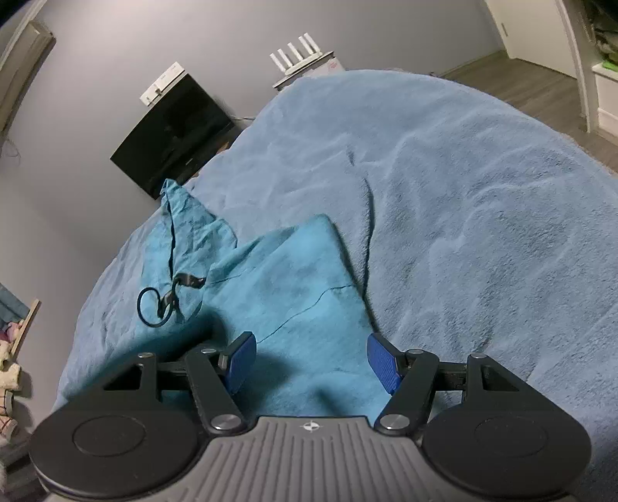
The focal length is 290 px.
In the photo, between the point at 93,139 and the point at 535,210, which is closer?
the point at 535,210

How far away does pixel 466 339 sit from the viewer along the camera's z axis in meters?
0.201

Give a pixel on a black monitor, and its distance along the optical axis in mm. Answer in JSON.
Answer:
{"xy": [174, 135], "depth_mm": 1646}

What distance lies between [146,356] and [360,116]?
518 mm

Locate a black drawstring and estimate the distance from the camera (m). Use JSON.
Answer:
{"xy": [170, 301], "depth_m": 0.473}

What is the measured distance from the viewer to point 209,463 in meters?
0.043

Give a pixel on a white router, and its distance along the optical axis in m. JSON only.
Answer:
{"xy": [301, 64], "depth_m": 1.526}

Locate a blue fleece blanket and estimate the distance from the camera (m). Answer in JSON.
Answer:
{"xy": [482, 201], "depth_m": 0.247}

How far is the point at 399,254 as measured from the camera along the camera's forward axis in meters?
0.291

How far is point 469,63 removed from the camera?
168.0 cm

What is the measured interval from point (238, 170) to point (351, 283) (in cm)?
61.0

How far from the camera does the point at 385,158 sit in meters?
0.389

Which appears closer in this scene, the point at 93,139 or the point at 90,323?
the point at 90,323

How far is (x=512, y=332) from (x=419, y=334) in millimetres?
81

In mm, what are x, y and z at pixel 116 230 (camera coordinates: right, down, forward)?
(-1693, -314, 2058)

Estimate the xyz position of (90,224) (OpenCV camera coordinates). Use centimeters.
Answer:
(-192.9, -37.3, 193.7)

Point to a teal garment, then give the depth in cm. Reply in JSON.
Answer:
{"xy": [293, 285], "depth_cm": 30.0}

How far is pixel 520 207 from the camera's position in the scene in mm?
211

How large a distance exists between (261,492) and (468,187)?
31.4 cm

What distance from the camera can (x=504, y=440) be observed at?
42 millimetres

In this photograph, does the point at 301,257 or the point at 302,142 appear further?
the point at 302,142

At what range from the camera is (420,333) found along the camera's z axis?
228mm
